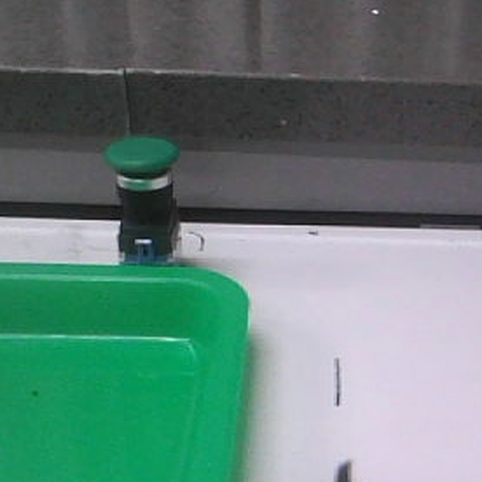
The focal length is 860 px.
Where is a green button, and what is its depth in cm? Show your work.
Position in the image: (135, 154)
Opposite edges: (105, 156), (177, 156)
Span in pixels = 177 − 105 = 72 px
Actual span ≈ 3.6 cm
Depth = focal length × actual span / span in pixels = 860 × 3.6 / 72 = 43.0 cm
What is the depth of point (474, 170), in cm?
53.3
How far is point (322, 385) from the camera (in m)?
0.401
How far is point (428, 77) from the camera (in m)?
0.495
